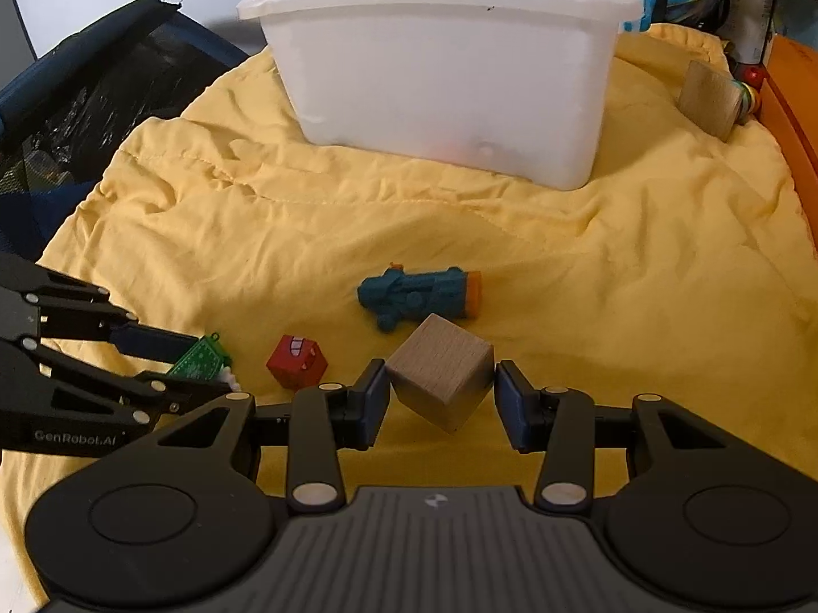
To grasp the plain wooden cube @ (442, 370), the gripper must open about 0.034 metres.
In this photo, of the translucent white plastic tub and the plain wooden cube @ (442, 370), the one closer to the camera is the plain wooden cube.
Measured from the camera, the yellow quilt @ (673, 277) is 0.210 metres away.
